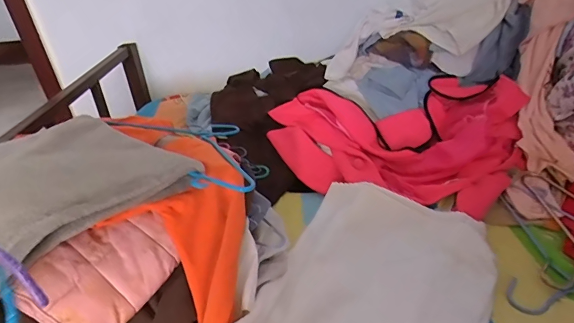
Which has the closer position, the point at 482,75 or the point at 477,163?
the point at 477,163

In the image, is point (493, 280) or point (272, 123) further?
point (272, 123)

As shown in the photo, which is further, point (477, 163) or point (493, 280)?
point (477, 163)

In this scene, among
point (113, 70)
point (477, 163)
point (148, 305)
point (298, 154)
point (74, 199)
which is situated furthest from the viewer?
point (113, 70)

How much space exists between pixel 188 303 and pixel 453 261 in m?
0.42

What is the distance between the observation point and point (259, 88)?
1278 millimetres

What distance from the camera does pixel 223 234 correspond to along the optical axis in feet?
1.89

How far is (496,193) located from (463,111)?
246 millimetres

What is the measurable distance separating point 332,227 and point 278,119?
407 millimetres

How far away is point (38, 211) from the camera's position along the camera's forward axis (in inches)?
17.06

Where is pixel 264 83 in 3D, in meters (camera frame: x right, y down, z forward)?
(-0.068, -0.237, 1.263)

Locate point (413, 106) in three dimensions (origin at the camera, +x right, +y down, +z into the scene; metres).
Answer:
(0.342, -0.149, 1.120)

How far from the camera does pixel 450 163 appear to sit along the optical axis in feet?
2.81

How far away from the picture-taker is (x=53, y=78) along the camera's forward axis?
1.37 meters

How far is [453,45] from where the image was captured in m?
1.11

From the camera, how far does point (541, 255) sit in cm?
69.4

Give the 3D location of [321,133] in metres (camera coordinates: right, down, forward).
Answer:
(0.082, -0.067, 0.993)

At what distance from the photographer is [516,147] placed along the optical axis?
0.84 m

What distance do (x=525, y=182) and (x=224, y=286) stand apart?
649 mm

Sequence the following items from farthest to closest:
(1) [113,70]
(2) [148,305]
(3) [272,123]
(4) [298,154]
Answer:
(1) [113,70], (3) [272,123], (4) [298,154], (2) [148,305]

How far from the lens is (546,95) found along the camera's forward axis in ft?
2.77

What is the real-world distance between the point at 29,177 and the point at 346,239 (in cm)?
47.9

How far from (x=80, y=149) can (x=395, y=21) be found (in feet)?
3.01
